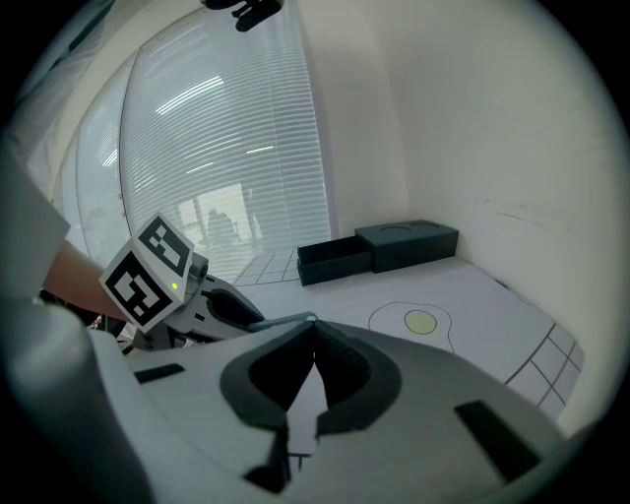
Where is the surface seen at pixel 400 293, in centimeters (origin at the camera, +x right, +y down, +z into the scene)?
(14.6, 7.5, 23.2)

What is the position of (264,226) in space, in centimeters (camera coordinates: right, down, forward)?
(-19.4, -8.9, 54.1)

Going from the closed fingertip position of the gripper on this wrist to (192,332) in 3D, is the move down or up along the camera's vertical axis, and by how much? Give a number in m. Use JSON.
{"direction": "down", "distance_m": 0.025}

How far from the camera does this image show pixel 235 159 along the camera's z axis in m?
0.455

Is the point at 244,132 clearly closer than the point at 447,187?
No

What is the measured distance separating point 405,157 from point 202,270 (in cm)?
63.6

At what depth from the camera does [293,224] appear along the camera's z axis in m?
0.542

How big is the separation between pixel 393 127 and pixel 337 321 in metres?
0.625

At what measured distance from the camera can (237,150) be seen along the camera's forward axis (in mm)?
443

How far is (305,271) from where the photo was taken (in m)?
0.295

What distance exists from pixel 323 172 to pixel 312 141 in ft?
0.404

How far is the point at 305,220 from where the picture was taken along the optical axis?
1.767ft

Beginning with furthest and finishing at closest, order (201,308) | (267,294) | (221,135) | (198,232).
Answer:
1. (198,232)
2. (221,135)
3. (267,294)
4. (201,308)

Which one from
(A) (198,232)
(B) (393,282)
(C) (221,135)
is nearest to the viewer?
(B) (393,282)

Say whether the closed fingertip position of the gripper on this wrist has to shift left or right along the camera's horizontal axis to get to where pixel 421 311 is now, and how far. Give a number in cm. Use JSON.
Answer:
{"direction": "right", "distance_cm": 16.5}

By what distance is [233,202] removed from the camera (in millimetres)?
505

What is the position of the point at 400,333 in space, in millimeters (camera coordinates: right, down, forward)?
(110, 107, 163)

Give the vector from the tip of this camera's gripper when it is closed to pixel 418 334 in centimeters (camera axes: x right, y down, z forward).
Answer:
(13.9, 5.4, 4.7)

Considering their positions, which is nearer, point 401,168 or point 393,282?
point 393,282

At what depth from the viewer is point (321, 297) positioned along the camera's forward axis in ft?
0.871

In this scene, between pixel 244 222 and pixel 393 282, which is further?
pixel 244 222

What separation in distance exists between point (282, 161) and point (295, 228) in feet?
0.808

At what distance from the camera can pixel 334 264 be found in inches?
11.68

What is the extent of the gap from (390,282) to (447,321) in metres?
0.126

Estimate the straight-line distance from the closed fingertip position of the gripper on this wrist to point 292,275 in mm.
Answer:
260

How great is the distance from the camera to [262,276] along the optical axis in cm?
37.9

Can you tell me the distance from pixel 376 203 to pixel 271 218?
38.5 centimetres
